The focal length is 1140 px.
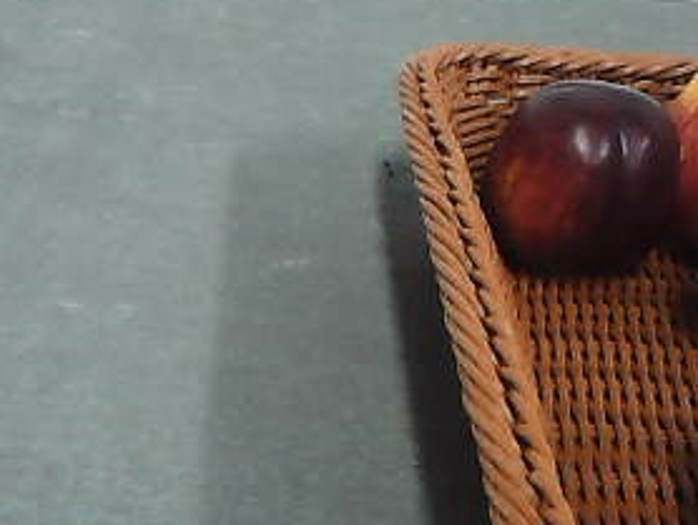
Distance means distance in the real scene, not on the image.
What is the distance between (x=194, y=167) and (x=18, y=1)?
0.222 metres

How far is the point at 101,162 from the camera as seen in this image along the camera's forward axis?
46.1cm

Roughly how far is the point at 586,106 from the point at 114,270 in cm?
16.6

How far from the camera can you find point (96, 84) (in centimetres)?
53.1

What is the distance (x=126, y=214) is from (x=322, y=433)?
141 mm

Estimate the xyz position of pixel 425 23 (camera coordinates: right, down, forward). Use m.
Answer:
(0.042, -0.134, 0.657)

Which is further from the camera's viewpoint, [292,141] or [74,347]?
[292,141]

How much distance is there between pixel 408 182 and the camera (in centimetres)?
47.6

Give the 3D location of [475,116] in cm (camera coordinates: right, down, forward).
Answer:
(4.7, -5.4, 43.5)

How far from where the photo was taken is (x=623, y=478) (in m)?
0.311

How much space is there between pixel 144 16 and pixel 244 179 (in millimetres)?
201

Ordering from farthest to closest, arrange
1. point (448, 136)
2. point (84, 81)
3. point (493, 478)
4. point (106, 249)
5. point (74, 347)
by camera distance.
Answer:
point (84, 81) → point (106, 249) → point (448, 136) → point (74, 347) → point (493, 478)

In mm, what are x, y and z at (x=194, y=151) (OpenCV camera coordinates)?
(-65, -47, 480)

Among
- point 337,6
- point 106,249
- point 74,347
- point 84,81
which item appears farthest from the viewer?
point 337,6

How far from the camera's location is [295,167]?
1.563 ft

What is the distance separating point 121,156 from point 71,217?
0.057 meters

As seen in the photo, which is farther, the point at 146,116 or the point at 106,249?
the point at 146,116

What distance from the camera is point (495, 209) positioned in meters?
0.393

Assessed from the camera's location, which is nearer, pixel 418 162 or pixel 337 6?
pixel 418 162

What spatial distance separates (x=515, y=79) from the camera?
0.441 m

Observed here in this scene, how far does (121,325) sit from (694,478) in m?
0.176

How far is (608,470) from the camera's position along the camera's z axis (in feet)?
1.025

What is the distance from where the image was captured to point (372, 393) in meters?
0.347
